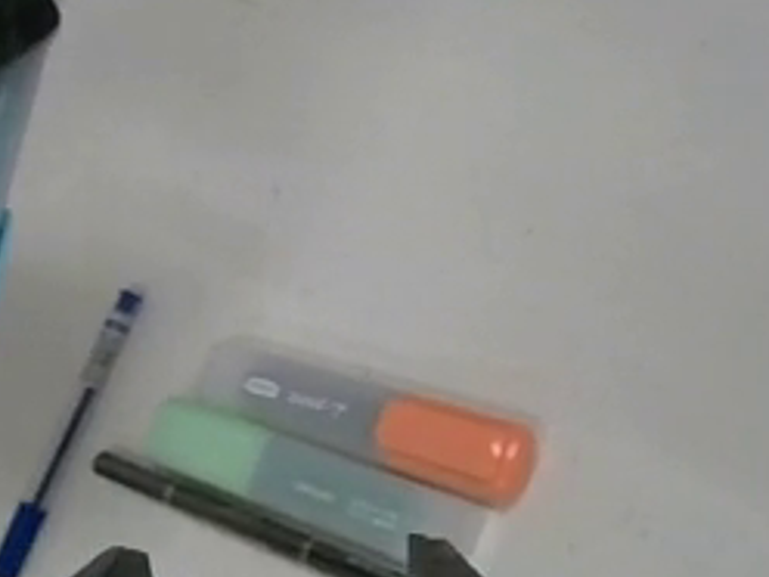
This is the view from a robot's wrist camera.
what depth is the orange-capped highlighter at Around 34.9 cm.
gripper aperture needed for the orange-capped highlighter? Around 2.5 cm.
